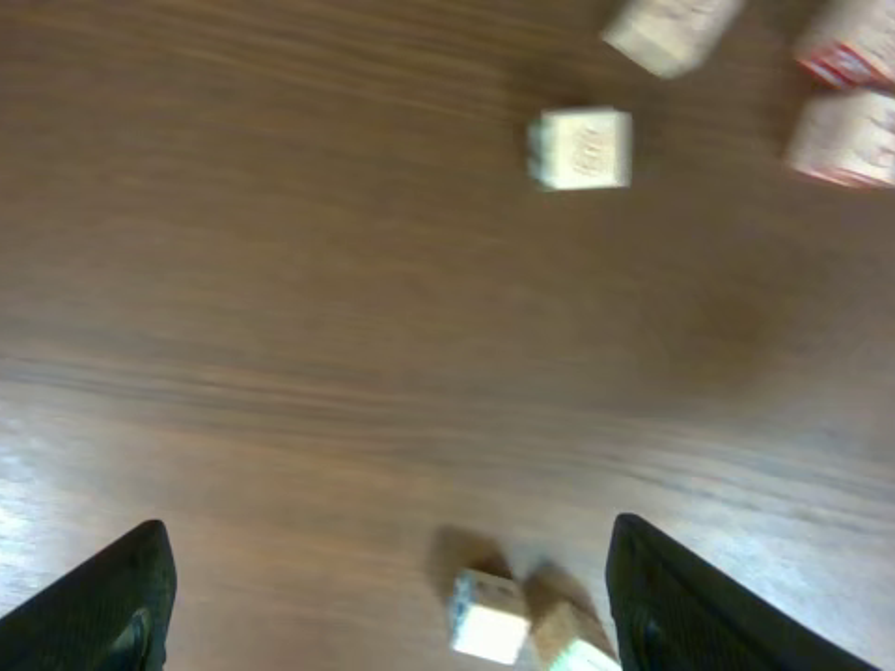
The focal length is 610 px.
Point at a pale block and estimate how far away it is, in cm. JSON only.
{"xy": [582, 138], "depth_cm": 24.9}
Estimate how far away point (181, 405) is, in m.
0.30
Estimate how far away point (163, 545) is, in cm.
9.3
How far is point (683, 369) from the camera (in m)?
0.30
